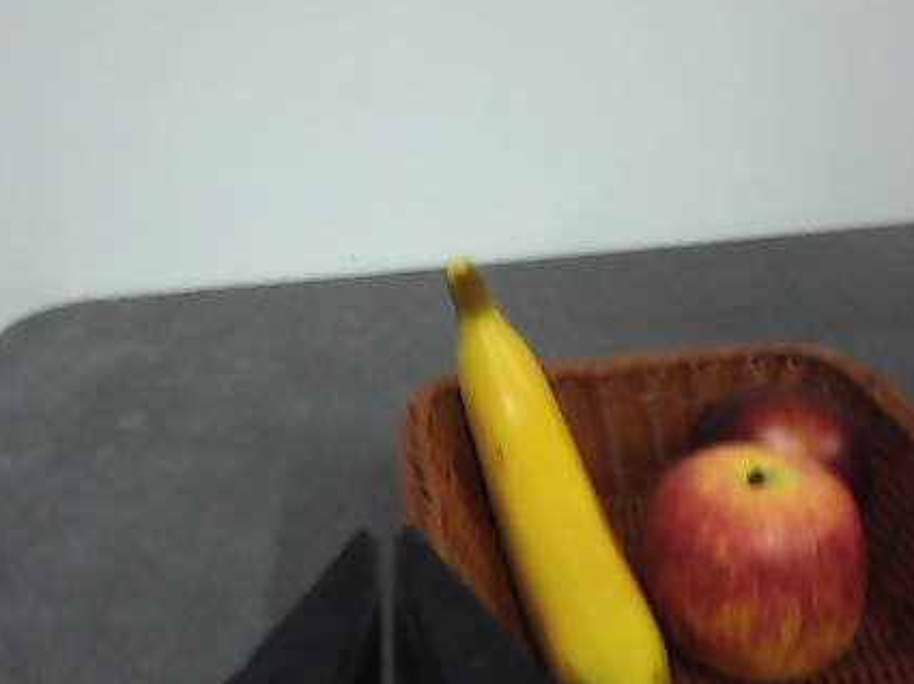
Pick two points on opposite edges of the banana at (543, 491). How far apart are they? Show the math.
Actual span: about 3.8 cm
Opposite edges: (493, 512), (588, 473)
Apparent span = sqrt((588 - 493)^2 + (512 - 473)^2) = 103 px
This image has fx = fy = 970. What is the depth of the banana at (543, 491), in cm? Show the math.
Depth = focal length * actual span / apparent span = 970 * 3.8 / 103 = 35.8 cm
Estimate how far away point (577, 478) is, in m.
0.36
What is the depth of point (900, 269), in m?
0.67
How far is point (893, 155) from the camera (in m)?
0.74
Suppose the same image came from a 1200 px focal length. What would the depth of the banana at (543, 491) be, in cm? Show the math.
Depth = focal length * actual span / apparent span = 1200 * 3.8 / 103 = 44.3 cm
